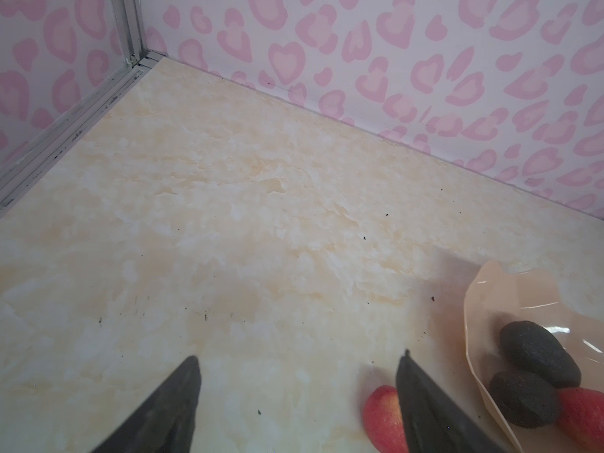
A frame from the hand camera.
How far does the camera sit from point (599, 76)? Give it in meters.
~0.457 m
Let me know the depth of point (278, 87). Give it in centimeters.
~53.9 cm
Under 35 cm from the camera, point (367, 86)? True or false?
False
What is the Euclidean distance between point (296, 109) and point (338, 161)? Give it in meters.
~0.145 m
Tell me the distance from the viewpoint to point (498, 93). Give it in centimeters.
~49.7 cm
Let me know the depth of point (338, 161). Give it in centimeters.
~46.9 cm
